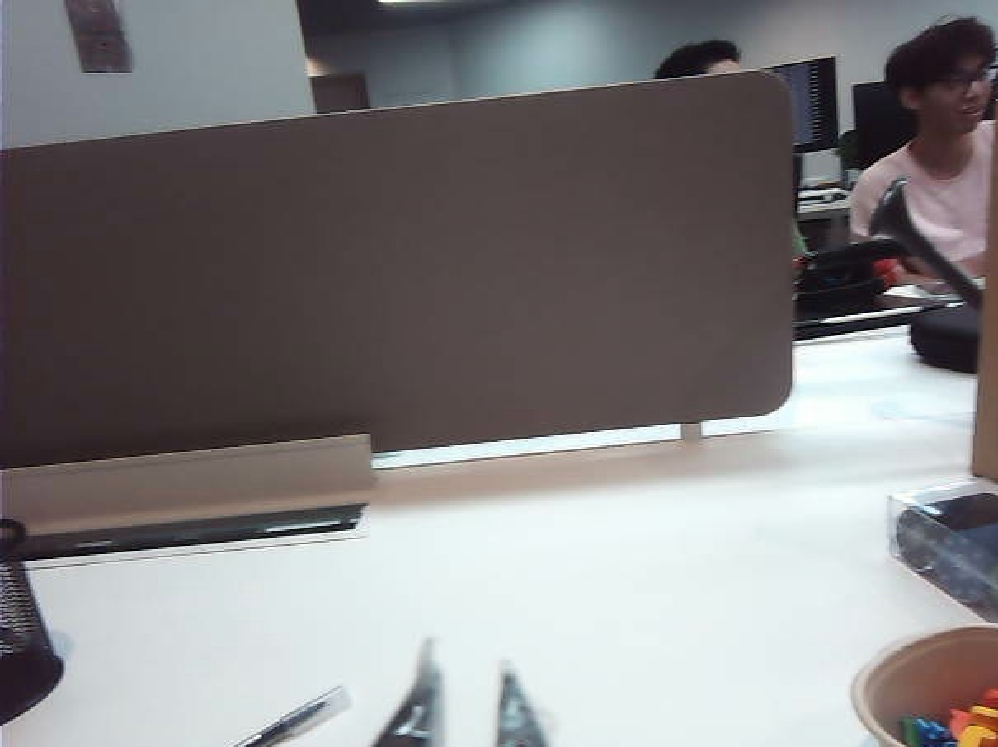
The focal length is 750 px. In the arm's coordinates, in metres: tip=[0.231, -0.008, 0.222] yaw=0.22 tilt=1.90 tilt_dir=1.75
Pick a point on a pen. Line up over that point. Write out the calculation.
Pen: at (251, 741)
Where the gripper would land: below the image
Offset right in the image: about -0.164 m
Offset up in the image: about 0.255 m
Image right, in the arm's axes = (cos(yaw), sin(yaw)) = (cos(0.22), sin(0.22)) = (0.976, 0.218)
Image up, in the arm's axes = (-sin(yaw), cos(yaw)) = (-0.218, 0.976)
Move = offset right * image right + offset up * image up = -0.164 * (0.976, 0.218) + 0.255 * (-0.218, 0.976) = (-0.216, 0.213) m
Target = tip + move = (0.231, -0.008) + (-0.216, 0.213) = (0.015, 0.205) m
Length of the move = sqrt((-0.216)^2 + 0.213^2) = 0.303 m
Already lined up (within 0.02 m)? 0.303 >= 0.02, so no
